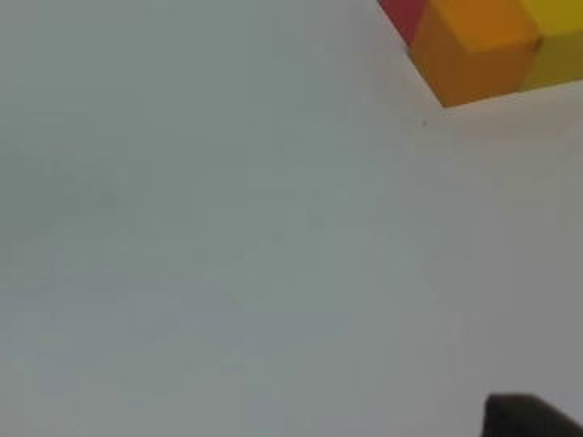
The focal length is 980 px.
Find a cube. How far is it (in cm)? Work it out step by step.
Location: (478, 39)
Endpoints: (411, 58), (536, 28)
Apparent size = √((536 − 411)² + (58 − 28)²) = 129 px
Real size ≈ 5.9 cm
Depth = focal length × real size / apparent size = 980 × 5.9 / 129 = 44.8 cm
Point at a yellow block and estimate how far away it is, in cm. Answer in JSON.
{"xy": [572, 18], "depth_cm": 45.2}
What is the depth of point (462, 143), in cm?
45.9
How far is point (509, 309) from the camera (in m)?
0.41
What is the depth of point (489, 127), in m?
0.47
